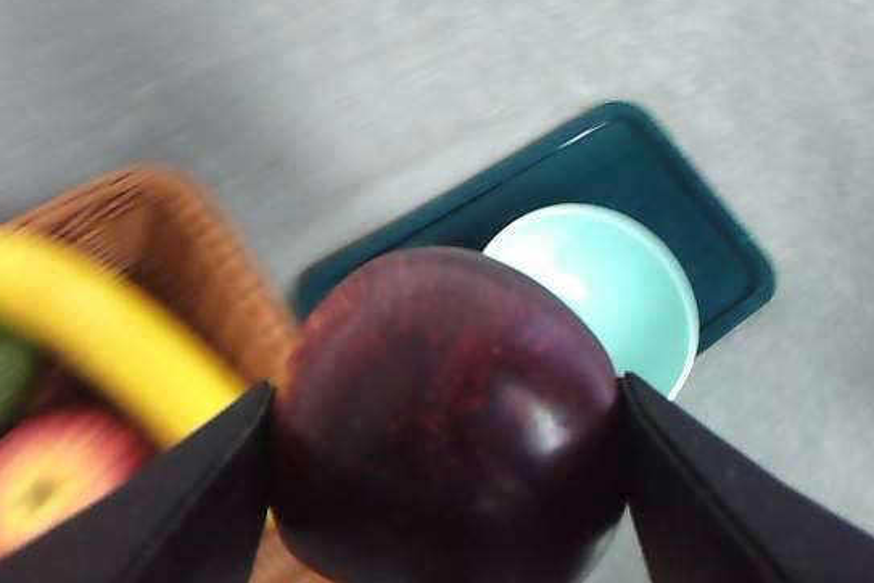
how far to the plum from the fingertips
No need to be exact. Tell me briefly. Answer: The fingertips are 3 centimeters from the plum.
